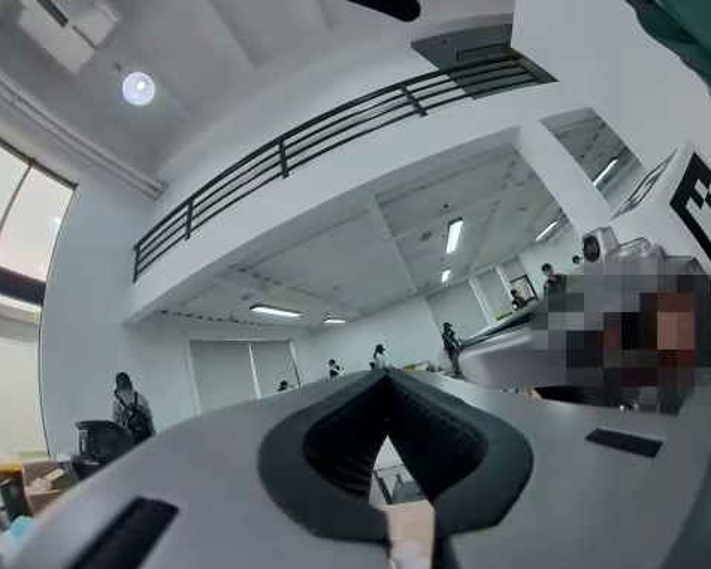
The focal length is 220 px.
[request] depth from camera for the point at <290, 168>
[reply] about 2.07 meters
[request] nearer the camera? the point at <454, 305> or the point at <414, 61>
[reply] the point at <414, 61>
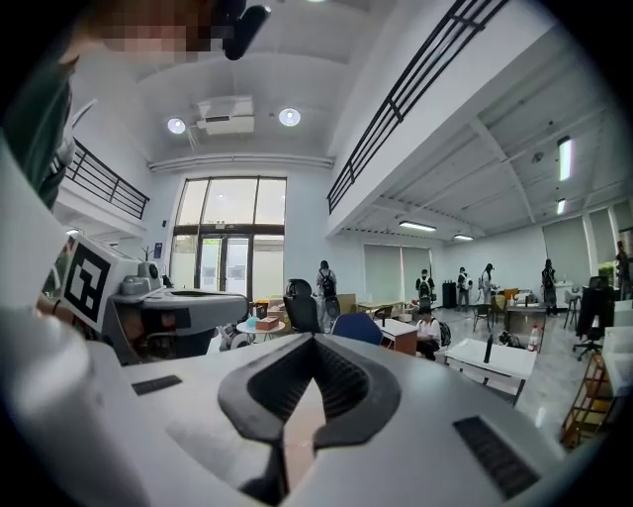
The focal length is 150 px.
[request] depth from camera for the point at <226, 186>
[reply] about 3.96 meters
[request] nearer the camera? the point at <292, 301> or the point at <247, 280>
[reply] the point at <292, 301>
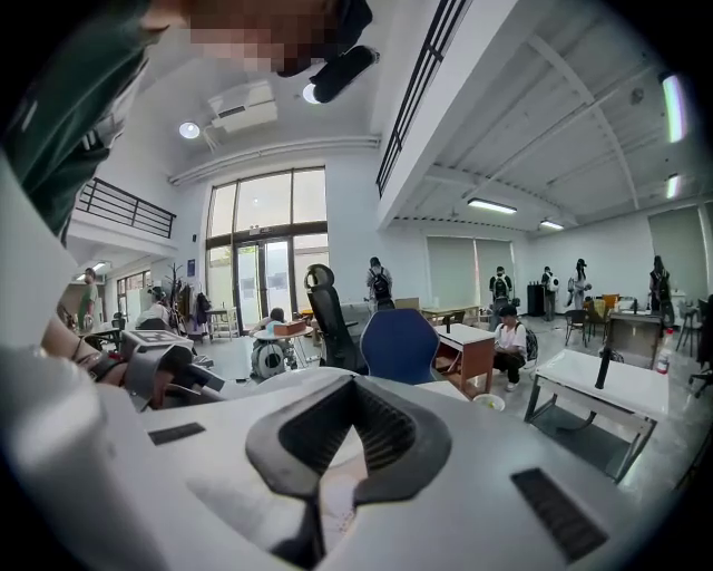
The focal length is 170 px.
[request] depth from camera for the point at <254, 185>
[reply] about 3.71 meters
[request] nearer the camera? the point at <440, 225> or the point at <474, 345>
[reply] the point at <474, 345>
